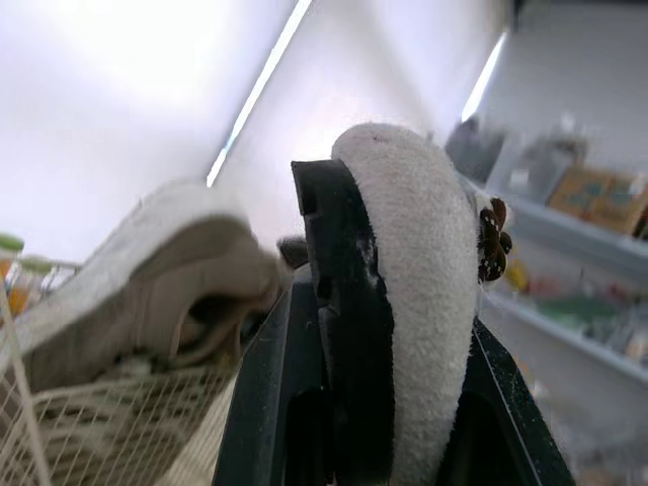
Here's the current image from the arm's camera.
(1) Do you think pixel (277, 56) or pixel (472, 217) is closer to the camera?
(a) pixel (277, 56)
(b) pixel (472, 217)
Solution: (b) pixel (472, 217)
(2) By how much does the camera's distance to pixel (58, 63) exceed its distance to pixel (373, 354)?
(a) 38 centimeters
(b) 78 centimeters
Solution: (b) 78 centimeters
(3) For the log: distance between pixel (345, 254) and pixel (472, 217)? Roughly is fine.
Solution: 2 centimeters
(4) How far from pixel (71, 399) is pixel (277, 56)?
(a) 419 centimeters
(b) 118 centimeters
(c) 223 centimeters
(d) 63 centimeters
Solution: (b) 118 centimeters
(5) Guess how far pixel (211, 378) is from the lens.
(a) 72 centimeters
(b) 34 centimeters
(c) 105 centimeters
(d) 49 centimeters
Solution: (b) 34 centimeters
(6) depth from camera for pixel (71, 399)
(a) 6 centimeters
(b) 52 centimeters
(c) 26 centimeters
(d) 13 centimeters
Solution: (c) 26 centimeters
(7) Need depth of pixel (345, 254) from the camera.
(a) 30 centimeters
(b) 6 centimeters
(c) 66 centimeters
(d) 14 centimeters
Solution: (b) 6 centimeters
